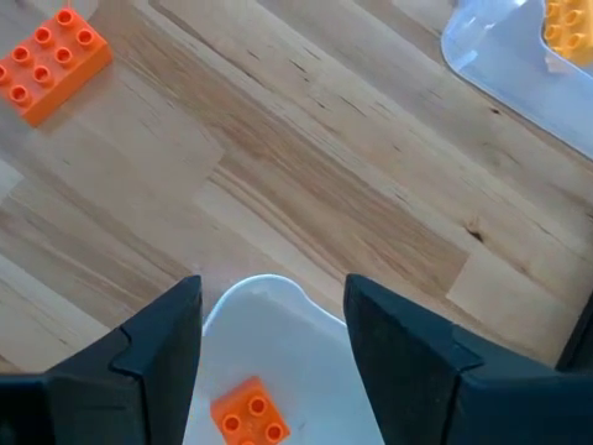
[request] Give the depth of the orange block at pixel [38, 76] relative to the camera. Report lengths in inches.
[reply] 8.7 in
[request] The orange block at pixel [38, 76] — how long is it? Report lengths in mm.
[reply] 62 mm
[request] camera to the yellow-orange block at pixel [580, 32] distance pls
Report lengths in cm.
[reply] 25.7 cm
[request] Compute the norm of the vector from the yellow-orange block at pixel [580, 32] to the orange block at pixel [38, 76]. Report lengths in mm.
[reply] 336 mm
